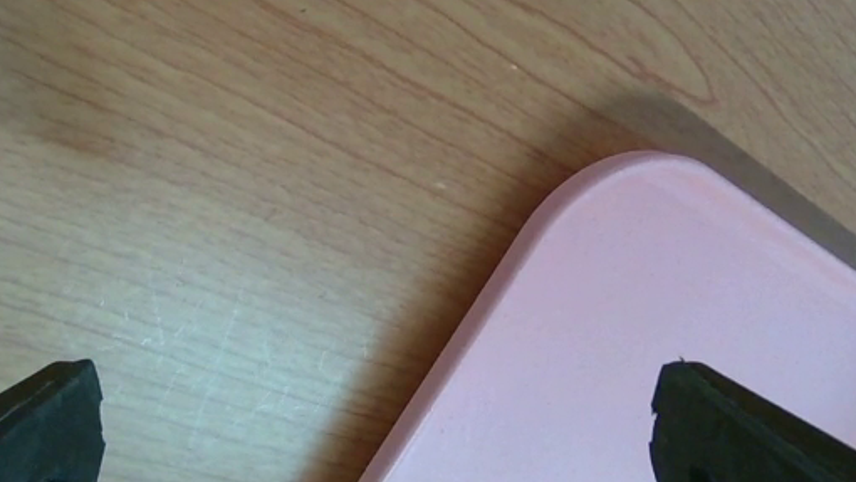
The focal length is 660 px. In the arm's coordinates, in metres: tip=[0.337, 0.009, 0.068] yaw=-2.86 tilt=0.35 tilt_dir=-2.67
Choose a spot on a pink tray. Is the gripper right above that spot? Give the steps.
Pink tray: at (645, 264)
Spot straight below the gripper: (291, 238)
Gap right in the picture ≈ 0.096 m
Gap up in the picture ≈ -0.024 m
Picture right, in the arm's axes = (cos(yaw), sin(yaw)) = (cos(-2.86), sin(-2.86)) = (-0.961, -0.278)
Picture up, in the arm's axes = (-sin(yaw), cos(yaw)) = (0.278, -0.961)
Move = gap right × picture right + gap up × picture up = 0.096 × (-0.961, -0.278) + (-0.024) × (0.278, -0.961) = (-0.099, -0.004) m
Target = tip + move = (0.337, 0.009) + (-0.099, -0.004) = (0.238, 0.005) m
Length of the move = √((-0.099)² + (-0.004)²) = 0.099 m
Lined up (within 0.02 m)? 0.099 ≥ 0.02, so no
